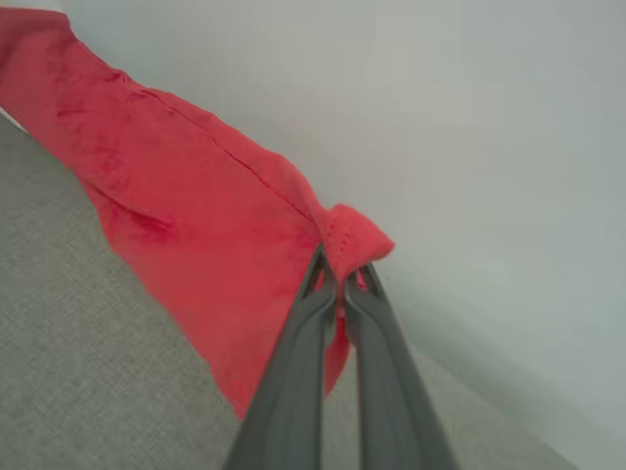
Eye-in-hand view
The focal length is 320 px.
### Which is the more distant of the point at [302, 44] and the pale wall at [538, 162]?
The point at [302, 44].

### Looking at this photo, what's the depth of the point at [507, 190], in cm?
Around 25.6 cm.

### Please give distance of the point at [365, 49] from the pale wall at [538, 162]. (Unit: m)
Around 0.162 m.

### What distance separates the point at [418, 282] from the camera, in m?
Around 0.371 m.

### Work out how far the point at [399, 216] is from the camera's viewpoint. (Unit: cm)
Around 32.9 cm.

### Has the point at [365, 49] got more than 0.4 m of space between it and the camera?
No.

